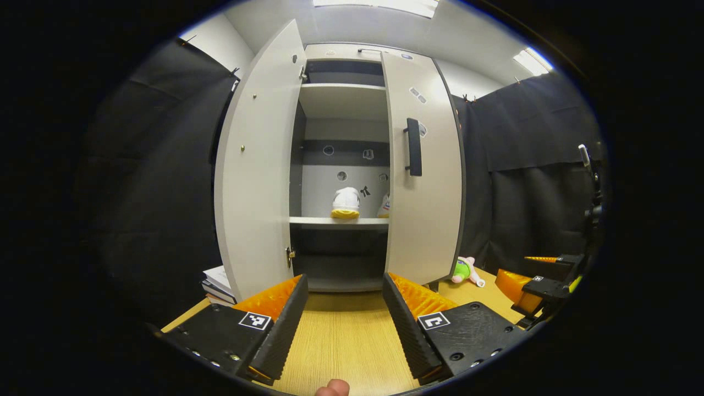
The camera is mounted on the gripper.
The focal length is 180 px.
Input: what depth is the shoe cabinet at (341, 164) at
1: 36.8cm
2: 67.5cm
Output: 2
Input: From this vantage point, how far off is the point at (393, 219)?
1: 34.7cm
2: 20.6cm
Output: 1
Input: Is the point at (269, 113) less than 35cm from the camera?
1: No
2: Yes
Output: 2
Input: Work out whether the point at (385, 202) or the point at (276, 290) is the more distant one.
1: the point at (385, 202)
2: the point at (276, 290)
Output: 1
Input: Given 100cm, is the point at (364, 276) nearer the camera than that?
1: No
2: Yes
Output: 2
